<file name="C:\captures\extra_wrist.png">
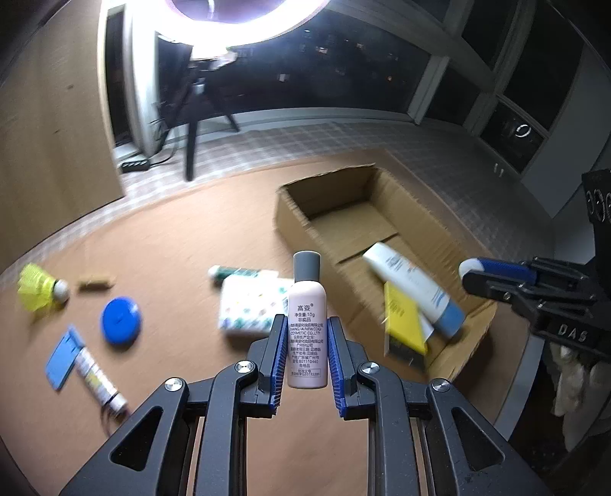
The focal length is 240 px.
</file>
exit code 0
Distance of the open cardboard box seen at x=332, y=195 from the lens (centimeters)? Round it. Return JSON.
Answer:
{"estimate_cm": 31}
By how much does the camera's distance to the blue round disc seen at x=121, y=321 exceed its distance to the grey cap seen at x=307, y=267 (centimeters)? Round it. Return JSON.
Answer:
{"estimate_cm": 5}
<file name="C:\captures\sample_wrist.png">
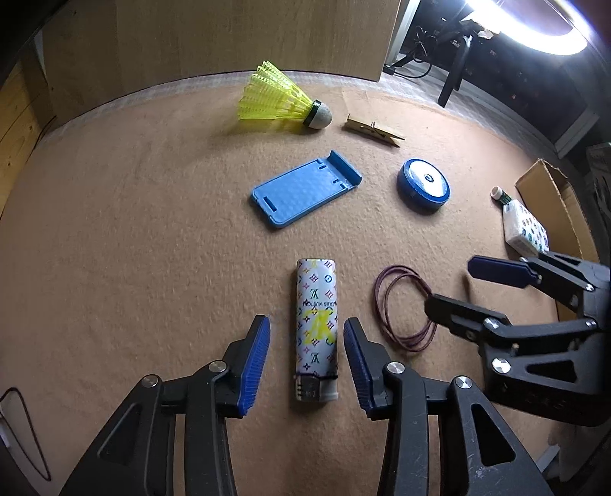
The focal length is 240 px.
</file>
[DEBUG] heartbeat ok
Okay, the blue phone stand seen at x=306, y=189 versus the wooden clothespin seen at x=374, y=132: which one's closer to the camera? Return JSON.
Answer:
{"estimate": "blue phone stand"}
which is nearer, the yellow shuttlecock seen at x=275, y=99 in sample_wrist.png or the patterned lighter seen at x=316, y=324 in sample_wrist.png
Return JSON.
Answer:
{"estimate": "patterned lighter"}
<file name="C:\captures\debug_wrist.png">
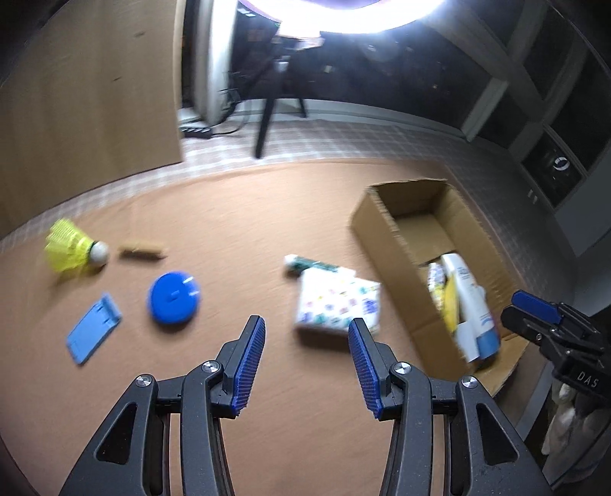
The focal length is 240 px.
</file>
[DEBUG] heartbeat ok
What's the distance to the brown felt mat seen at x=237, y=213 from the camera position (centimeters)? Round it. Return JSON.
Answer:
{"estimate_cm": 26}
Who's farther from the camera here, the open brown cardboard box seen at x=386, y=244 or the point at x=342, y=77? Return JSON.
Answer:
{"estimate": "point at x=342, y=77"}
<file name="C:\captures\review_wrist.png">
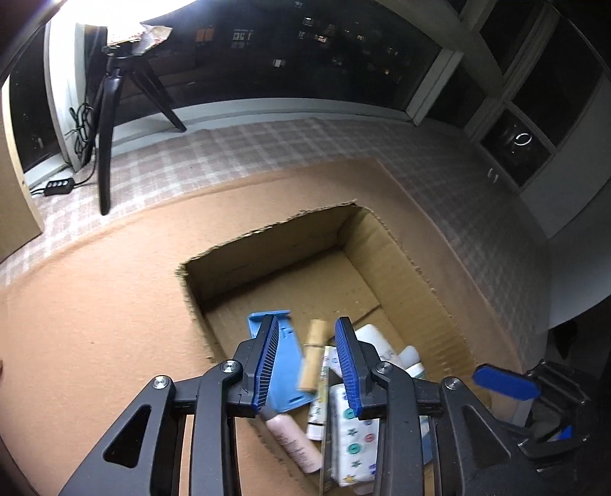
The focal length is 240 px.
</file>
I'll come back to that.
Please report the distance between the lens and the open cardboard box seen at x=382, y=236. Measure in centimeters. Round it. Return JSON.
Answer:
{"estimate_cm": 21}
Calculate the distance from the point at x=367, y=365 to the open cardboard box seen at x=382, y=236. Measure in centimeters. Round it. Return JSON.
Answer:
{"estimate_cm": 15}
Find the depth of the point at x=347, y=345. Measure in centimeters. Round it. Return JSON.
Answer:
{"estimate_cm": 10}
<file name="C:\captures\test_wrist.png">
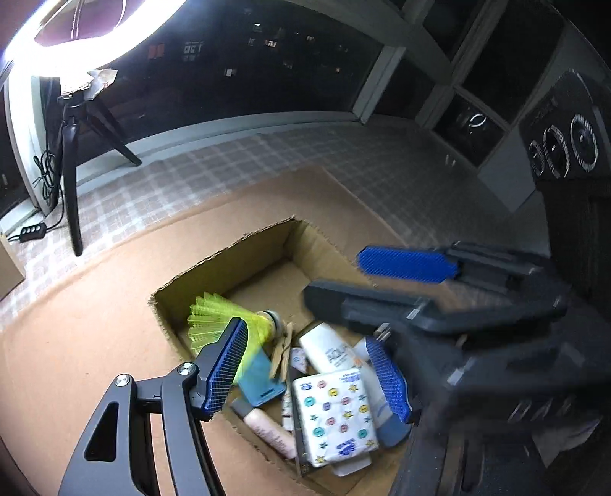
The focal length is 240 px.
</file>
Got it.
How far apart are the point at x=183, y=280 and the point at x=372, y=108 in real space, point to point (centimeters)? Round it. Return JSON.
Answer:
{"estimate_cm": 81}
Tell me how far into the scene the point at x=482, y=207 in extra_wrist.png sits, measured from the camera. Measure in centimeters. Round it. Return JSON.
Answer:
{"estimate_cm": 49}
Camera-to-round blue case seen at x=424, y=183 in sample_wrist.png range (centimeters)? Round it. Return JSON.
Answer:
{"estimate_cm": 17}
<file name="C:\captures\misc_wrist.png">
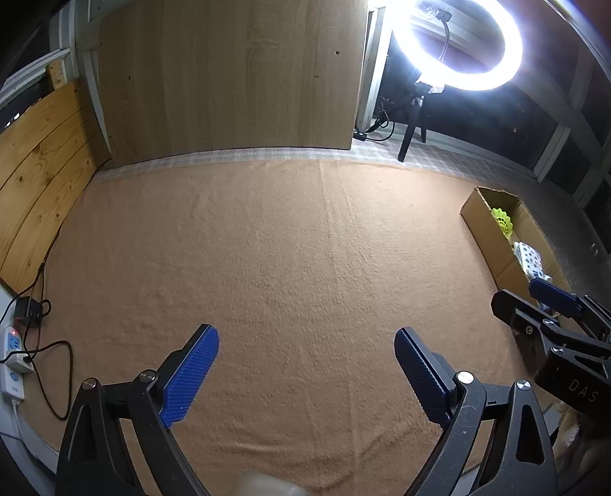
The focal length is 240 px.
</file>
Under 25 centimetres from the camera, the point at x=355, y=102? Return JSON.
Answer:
{"estimate": false}
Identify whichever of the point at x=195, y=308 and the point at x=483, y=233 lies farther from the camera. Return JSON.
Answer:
{"estimate": "point at x=483, y=233"}
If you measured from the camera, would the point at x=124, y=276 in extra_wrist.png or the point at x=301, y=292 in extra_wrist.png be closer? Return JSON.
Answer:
{"estimate": "point at x=301, y=292 in extra_wrist.png"}
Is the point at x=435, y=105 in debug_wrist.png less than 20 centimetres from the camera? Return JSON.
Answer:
{"estimate": false}
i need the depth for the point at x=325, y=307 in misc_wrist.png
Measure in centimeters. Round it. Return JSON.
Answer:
{"estimate_cm": 25}
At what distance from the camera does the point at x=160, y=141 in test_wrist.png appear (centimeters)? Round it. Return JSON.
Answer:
{"estimate_cm": 33}
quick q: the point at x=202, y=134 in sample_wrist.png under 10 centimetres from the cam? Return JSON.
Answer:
{"estimate": false}
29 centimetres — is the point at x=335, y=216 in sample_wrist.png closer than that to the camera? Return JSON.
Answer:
{"estimate": true}
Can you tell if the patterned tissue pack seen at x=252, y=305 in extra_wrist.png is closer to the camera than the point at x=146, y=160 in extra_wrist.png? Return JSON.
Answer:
{"estimate": true}
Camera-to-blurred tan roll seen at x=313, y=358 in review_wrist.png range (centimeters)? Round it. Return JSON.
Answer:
{"estimate_cm": 17}
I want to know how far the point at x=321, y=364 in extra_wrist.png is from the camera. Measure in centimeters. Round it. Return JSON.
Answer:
{"estimate_cm": 11}
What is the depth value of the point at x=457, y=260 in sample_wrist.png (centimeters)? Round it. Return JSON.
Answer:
{"estimate_cm": 17}
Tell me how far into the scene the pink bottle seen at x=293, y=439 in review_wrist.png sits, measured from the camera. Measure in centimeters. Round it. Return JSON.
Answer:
{"estimate_cm": 13}
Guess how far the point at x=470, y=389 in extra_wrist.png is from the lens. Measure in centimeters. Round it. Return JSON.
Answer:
{"estimate_cm": 21}
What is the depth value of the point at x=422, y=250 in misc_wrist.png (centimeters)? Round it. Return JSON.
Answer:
{"estimate_cm": 31}
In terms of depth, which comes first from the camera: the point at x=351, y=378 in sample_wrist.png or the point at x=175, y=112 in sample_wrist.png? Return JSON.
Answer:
{"estimate": "point at x=351, y=378 in sample_wrist.png"}
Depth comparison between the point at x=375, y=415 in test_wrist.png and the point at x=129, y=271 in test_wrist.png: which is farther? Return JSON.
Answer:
{"estimate": "point at x=129, y=271 in test_wrist.png"}
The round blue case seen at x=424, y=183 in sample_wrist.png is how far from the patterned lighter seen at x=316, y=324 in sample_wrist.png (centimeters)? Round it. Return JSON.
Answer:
{"estimate_cm": 14}
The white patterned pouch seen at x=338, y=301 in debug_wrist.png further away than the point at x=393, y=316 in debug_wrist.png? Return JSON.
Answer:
{"estimate": false}
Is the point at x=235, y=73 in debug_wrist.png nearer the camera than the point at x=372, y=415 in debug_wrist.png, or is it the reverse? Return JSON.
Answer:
{"estimate": "point at x=372, y=415 in debug_wrist.png"}
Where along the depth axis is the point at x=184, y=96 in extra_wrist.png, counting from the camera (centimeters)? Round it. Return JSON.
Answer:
{"estimate_cm": 27}
